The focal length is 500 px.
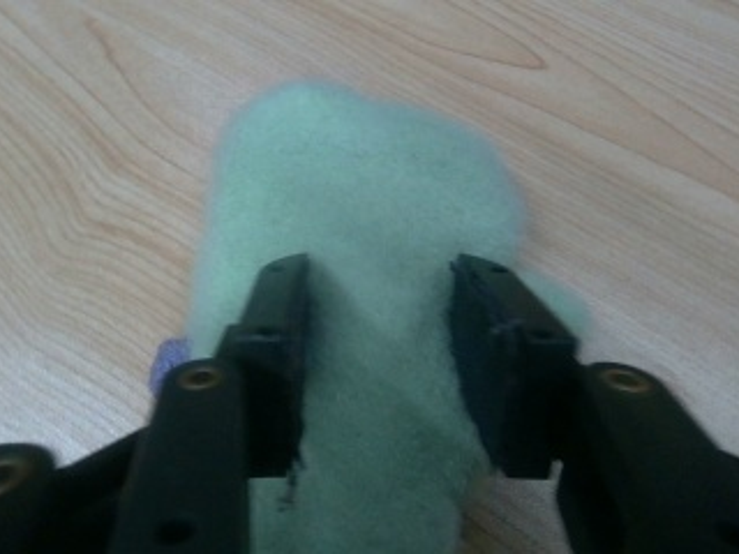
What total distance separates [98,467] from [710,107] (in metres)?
0.160

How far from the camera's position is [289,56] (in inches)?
5.58

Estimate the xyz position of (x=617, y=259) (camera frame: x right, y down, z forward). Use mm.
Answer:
(58, -4, 123)

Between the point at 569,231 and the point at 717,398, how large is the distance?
0.047m

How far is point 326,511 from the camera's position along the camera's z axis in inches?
3.38

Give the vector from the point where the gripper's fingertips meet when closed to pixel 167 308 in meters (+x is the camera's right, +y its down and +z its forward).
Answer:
(-0.049, -0.001, 0.004)

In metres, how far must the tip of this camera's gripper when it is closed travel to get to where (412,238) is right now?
0.021

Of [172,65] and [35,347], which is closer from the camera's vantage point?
[35,347]

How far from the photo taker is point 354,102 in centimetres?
12.8

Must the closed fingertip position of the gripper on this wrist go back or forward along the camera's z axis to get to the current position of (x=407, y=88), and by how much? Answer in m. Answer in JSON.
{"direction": "forward", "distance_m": 0.026}

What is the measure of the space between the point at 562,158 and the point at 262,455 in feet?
0.343

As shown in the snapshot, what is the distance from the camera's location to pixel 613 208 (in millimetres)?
127

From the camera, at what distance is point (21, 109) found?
134mm

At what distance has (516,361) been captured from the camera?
74 mm

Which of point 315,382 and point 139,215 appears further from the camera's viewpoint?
point 139,215

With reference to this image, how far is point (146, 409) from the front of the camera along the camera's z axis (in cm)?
10.9

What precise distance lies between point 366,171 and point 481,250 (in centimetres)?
2.9

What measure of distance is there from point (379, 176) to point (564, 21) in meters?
0.084

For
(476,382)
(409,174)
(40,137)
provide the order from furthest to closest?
(40,137)
(409,174)
(476,382)

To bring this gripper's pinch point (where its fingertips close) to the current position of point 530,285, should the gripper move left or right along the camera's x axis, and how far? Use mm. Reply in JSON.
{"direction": "right", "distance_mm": 37}

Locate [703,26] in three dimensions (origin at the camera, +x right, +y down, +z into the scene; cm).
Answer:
(9.3, -7.0, 14.7)

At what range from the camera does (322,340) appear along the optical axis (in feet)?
0.319

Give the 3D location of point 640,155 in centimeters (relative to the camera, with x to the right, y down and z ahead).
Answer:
(6.8, -3.1, 13.2)

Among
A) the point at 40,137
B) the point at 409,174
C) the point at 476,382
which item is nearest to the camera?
the point at 476,382

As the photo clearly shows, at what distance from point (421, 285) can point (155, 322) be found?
6.3cm

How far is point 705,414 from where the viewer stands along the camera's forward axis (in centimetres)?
11.1

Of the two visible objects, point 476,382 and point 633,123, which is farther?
point 633,123
